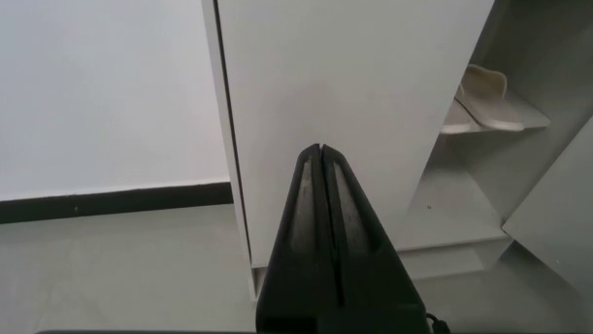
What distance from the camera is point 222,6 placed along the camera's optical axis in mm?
251

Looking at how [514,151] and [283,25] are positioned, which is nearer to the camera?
[283,25]

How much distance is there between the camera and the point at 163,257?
28.35 inches

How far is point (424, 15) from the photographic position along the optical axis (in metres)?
0.286

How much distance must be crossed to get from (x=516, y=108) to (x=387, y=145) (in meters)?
0.316

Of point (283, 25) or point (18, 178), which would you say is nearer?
point (283, 25)

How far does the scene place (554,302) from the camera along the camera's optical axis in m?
0.679

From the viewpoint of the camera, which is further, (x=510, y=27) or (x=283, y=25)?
(x=510, y=27)

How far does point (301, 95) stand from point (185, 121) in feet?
1.367

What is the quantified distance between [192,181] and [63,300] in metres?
0.353

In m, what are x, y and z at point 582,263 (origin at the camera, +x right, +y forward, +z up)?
(0.458, 0.510, -0.155)

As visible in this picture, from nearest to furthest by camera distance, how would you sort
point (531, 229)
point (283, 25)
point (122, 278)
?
point (283, 25) → point (531, 229) → point (122, 278)

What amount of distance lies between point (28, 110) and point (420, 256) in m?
0.851

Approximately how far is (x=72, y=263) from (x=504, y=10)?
3.396 ft

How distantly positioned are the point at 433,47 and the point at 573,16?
35.0 centimetres

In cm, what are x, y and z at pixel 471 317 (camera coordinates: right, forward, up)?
(35.9, 65.2, -30.8)

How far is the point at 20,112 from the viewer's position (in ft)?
1.982

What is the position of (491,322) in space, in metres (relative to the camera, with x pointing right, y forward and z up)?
(0.397, 0.645, -0.317)

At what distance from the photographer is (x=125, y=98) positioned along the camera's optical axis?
0.613 m

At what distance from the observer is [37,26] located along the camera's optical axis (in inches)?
20.21

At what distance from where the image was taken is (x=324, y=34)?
282mm

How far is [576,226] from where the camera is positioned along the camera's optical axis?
501 mm

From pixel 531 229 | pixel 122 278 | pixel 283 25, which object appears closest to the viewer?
pixel 283 25
